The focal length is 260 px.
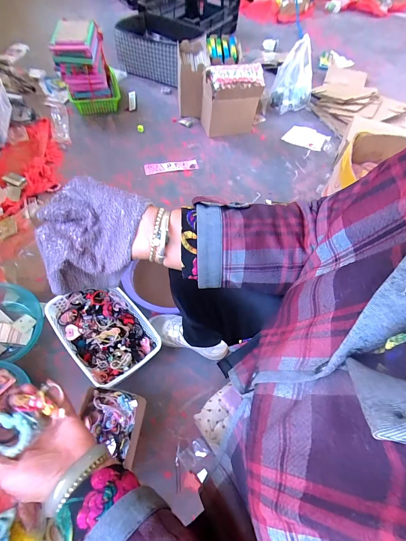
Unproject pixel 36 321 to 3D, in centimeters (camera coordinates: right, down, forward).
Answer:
(-48.6, 15.3, 74.3)

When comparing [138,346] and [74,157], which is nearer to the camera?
[138,346]

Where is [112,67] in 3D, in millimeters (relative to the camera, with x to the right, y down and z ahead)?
(-521, -1145, 1590)

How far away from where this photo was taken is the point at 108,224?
310 mm

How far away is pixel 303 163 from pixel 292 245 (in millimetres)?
1147

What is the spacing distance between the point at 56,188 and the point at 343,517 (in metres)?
1.259

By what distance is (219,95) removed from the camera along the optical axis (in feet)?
3.929

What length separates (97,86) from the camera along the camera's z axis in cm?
138.2

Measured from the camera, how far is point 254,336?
376mm

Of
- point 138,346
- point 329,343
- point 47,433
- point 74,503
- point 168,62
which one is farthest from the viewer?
point 168,62

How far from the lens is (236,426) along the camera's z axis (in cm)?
31.2

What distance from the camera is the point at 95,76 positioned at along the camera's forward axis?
52.58 inches

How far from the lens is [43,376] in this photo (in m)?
0.699

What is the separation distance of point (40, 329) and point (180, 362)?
16.18 inches

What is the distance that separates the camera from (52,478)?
0.803 ft

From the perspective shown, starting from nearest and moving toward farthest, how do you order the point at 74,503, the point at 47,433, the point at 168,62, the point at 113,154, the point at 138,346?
1. the point at 74,503
2. the point at 47,433
3. the point at 138,346
4. the point at 113,154
5. the point at 168,62

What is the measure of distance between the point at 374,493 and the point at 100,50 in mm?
1887

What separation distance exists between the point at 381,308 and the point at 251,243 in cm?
17.7

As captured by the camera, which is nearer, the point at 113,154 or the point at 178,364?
the point at 178,364

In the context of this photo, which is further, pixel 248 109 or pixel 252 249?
pixel 248 109

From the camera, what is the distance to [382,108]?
57.74 inches

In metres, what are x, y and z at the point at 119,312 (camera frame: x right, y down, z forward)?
(-0.245, 0.125, 0.751)

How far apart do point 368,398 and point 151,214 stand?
0.261m
